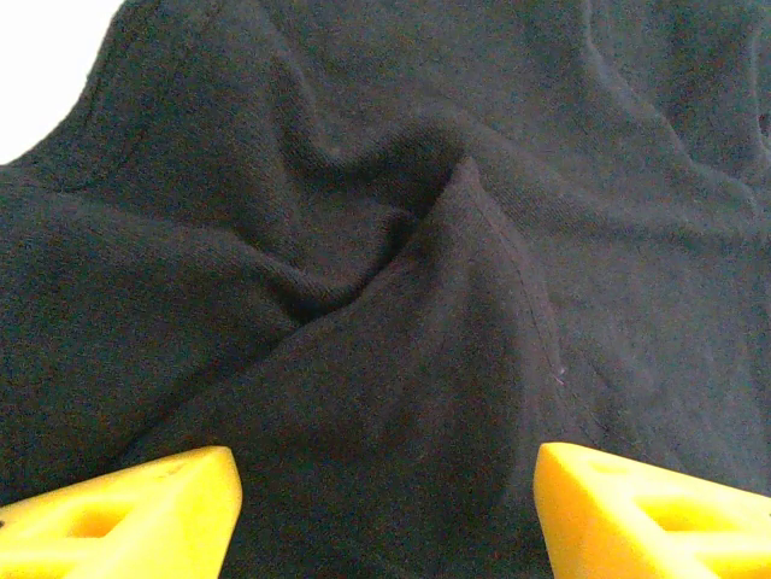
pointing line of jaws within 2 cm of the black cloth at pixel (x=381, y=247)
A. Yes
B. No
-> B
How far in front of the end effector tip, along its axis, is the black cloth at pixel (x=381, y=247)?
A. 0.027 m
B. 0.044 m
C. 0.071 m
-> A
